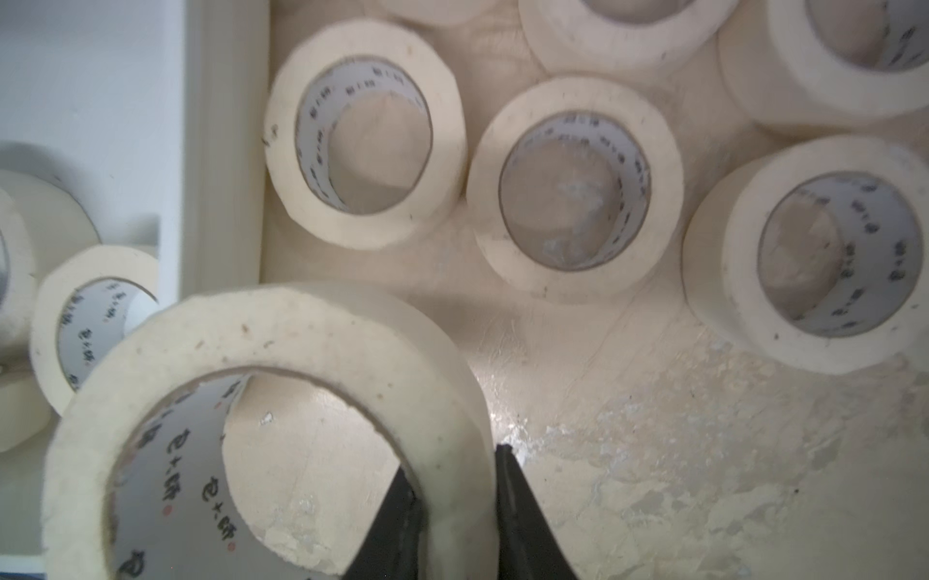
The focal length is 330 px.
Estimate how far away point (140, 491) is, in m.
0.088
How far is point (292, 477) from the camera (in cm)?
24.0
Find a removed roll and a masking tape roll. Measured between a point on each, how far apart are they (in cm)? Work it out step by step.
Removed roll: at (588, 113), depth: about 17.6 cm
Masking tape roll: at (366, 57), depth: about 18.2 cm
Gap in the image plane: about 12.6 cm
Depth gap = 18.2 - 17.6 = 0.6 cm
Distance = sqrt(gap in the image plane^2 + depth gap^2) = sqrt(12.6^2 + 0.6^2) = 12.6 cm
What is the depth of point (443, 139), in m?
0.182
